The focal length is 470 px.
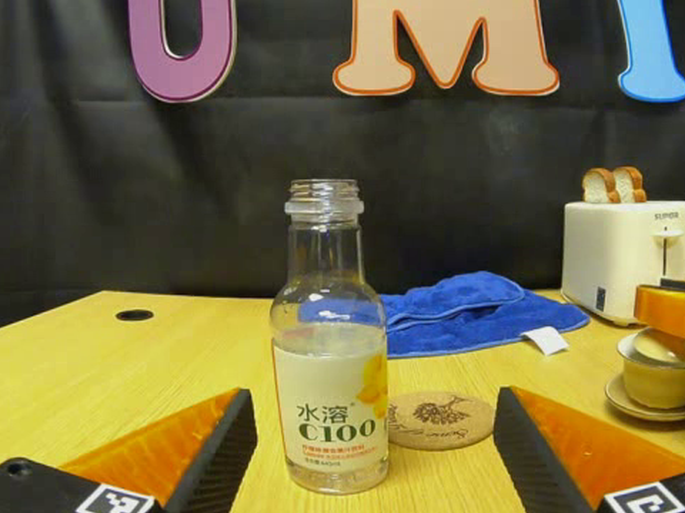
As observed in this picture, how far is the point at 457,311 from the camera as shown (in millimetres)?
554

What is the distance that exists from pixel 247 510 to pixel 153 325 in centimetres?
38.9

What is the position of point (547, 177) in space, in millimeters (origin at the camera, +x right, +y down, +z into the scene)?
(305, -128, 621)

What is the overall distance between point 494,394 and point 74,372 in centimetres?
39.5

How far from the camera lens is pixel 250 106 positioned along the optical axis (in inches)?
23.45

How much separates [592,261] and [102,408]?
1.874 ft

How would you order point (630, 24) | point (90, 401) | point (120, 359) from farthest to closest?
point (630, 24) → point (120, 359) → point (90, 401)

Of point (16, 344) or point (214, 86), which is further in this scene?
point (214, 86)

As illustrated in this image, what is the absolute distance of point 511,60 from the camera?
566 millimetres

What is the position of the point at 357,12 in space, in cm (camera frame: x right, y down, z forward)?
(1.6, -38.5, 55.0)

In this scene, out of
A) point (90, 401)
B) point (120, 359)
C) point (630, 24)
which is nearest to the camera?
point (90, 401)

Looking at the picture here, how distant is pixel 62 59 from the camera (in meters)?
0.58

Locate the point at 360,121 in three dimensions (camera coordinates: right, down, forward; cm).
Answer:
(2.3, -21.0, 60.0)

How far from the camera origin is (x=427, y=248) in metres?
0.66

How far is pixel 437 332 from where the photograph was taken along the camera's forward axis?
0.51 m

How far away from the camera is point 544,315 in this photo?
52.8cm

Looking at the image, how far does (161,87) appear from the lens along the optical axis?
1.924 feet

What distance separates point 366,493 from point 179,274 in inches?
21.10

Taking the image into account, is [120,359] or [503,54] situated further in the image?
[503,54]

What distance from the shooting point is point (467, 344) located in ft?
1.57

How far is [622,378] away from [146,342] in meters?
0.48

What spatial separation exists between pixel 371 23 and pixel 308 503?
2.044 feet

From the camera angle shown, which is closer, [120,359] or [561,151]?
[120,359]
